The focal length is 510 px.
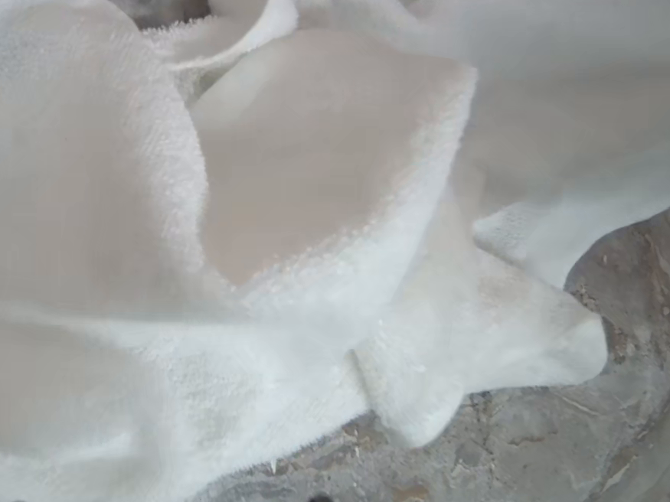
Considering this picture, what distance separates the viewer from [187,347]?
126 millimetres

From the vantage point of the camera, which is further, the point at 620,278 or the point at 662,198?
the point at 620,278

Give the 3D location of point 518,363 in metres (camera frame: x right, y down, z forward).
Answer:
(0.076, 0.047, 0.273)

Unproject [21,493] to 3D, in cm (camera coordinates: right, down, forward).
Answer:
(-8.2, 6.1, 12.0)

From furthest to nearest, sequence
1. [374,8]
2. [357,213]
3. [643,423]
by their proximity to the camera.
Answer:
[643,423]
[374,8]
[357,213]

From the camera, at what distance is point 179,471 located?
132 millimetres

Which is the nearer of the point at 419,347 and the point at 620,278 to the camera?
the point at 419,347

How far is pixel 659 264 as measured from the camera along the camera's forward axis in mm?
566

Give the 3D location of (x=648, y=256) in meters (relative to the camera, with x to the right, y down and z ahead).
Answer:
(0.248, 0.003, 0.545)

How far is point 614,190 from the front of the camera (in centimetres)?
30.1

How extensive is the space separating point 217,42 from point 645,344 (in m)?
0.478

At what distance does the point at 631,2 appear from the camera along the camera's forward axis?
0.273 meters

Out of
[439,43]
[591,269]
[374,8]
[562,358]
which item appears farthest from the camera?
[591,269]

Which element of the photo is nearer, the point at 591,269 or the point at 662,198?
the point at 662,198

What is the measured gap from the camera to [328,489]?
23.7cm

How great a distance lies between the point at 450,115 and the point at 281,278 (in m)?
0.073

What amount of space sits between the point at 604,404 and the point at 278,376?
37.8cm

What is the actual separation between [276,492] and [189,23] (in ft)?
0.569

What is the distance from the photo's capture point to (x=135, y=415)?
0.398ft

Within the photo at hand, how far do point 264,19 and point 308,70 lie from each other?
2.6 centimetres

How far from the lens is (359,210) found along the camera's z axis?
141 mm

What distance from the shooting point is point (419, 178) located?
5.99 inches

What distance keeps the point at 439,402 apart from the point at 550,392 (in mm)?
217
